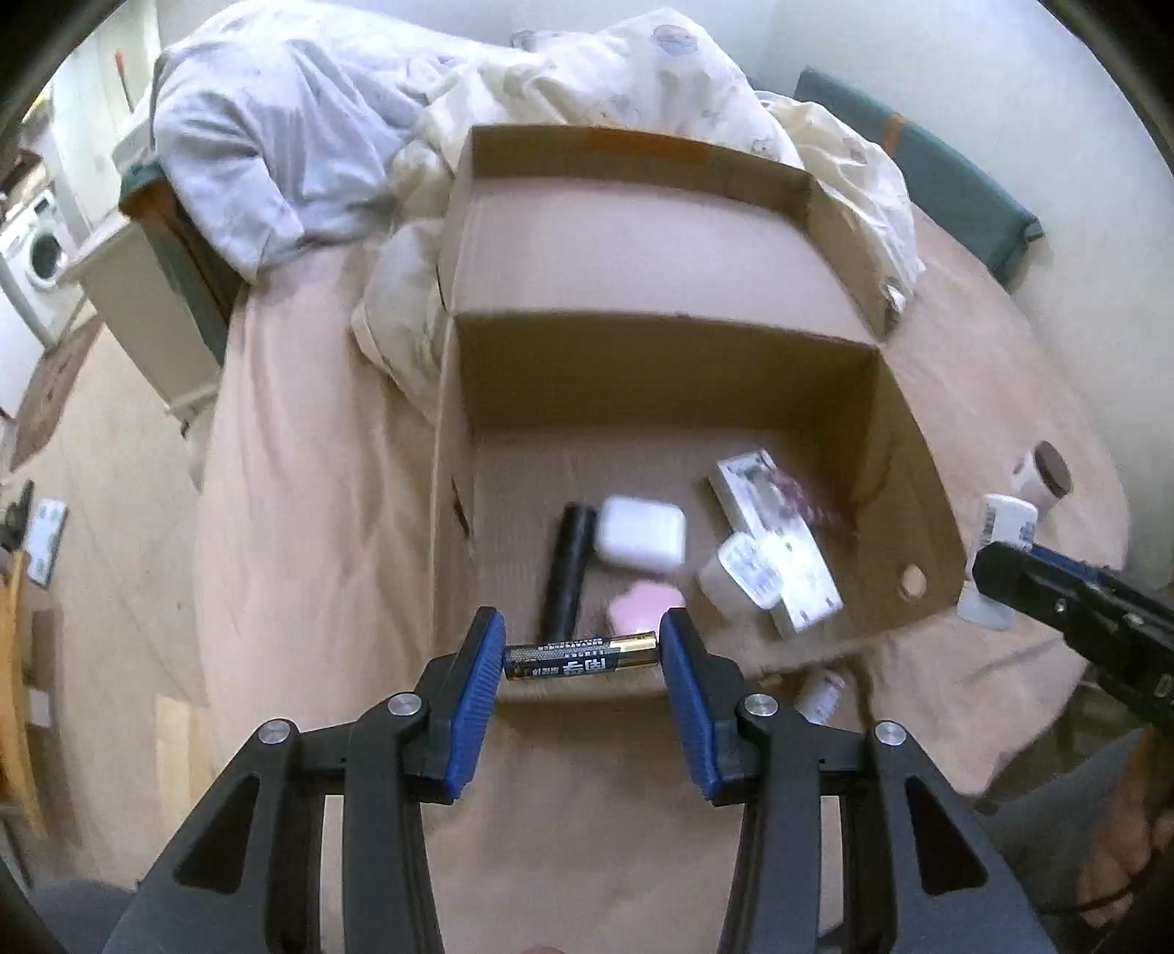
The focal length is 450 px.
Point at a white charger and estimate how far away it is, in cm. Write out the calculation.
Position in the image: (637, 534)
Edge pixels: (597, 527), (684, 542)
Size in pixels = √((684 − 597)² + (542 − 527)²) = 88 px
Physical size ≈ 5.4 cm
Distance from the camera = focal length × physical size ÷ size in pixels = 450 × 5.4 ÷ 88 = 27.6 cm
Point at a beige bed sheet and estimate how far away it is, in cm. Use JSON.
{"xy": [580, 839], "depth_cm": 19.5}
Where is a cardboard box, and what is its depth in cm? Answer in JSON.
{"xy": [658, 306], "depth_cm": 23.3}
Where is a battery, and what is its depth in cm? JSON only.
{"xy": [580, 657], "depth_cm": 11.8}
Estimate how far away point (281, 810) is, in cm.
4.7
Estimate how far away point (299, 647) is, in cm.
22.5
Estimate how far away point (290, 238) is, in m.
0.317
